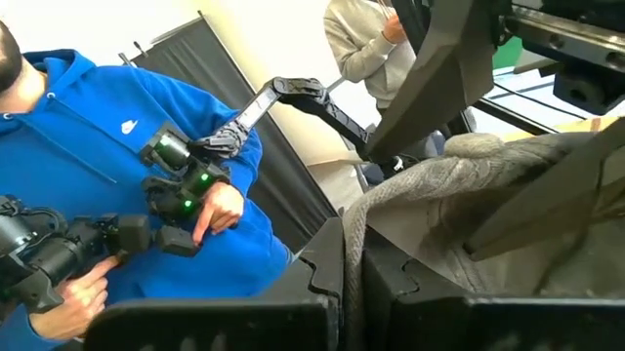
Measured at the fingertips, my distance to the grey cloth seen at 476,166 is 4.9 cm.
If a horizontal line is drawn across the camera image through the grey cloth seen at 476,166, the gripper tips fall below it.
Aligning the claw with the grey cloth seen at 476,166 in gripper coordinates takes 4.4 cm to the right and 2.0 cm up.
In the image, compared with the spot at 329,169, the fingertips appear lower.
